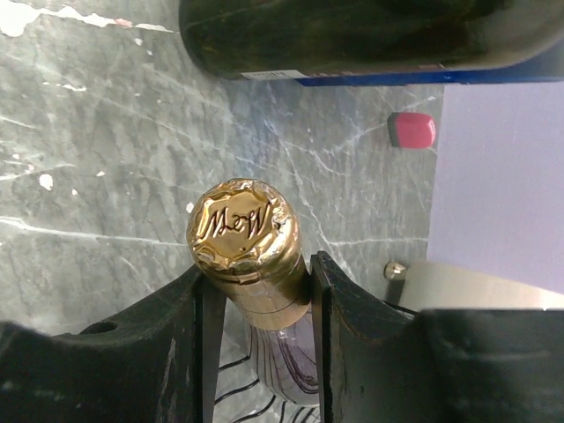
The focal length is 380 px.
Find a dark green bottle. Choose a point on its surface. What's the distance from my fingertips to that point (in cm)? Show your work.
Where the fingertips would meet: at (270, 257), depth: about 14.9 cm
Dark green bottle: at (254, 39), depth: about 20.9 cm
Ahead = object depth - fingertip depth = 20.9 - 14.9 = 6.0 cm
Right of the fingertips: about -1.1 cm
Down from the fingertips: about -11.2 cm
Straight-line distance = sqrt(ahead^2 + right^2 + down^2) = sqrt(6.0^2 + (-1.1)^2 + (-11.2)^2) = 12.8 cm
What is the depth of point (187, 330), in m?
0.086
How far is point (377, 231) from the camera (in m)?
0.511
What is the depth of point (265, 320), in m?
0.137
